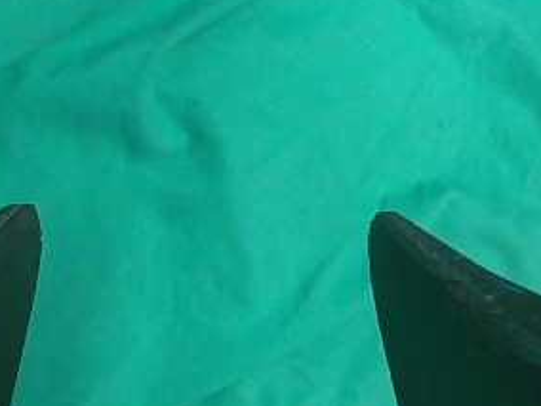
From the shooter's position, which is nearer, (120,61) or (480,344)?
(480,344)

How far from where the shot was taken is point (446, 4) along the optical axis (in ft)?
1.115

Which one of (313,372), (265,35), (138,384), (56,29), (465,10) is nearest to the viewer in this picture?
(56,29)

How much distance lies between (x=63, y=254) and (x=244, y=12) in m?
0.107

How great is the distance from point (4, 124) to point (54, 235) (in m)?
0.038

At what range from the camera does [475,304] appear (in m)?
0.098

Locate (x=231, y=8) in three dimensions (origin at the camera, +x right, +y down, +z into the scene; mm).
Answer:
(-14, -68, 256)

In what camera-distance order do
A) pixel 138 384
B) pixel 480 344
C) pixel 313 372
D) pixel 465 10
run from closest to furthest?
pixel 480 344 < pixel 138 384 < pixel 313 372 < pixel 465 10

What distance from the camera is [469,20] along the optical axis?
1.145 feet

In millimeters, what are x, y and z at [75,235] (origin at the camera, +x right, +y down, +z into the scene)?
(-62, 10, 235)

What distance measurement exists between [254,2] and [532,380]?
21.2 centimetres

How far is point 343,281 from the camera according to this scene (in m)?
0.308

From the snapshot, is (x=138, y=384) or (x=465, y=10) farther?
(x=465, y=10)

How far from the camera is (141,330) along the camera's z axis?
25.2 cm

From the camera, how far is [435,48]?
0.343 metres

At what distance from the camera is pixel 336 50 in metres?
0.302

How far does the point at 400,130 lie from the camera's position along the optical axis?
0.333m

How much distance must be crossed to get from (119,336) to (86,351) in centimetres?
1.2

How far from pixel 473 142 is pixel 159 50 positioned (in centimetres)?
18.4

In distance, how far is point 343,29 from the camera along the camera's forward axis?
0.998ft

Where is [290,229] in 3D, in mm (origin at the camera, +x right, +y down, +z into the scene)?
(7, 10, 288)

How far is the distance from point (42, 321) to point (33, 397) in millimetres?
23
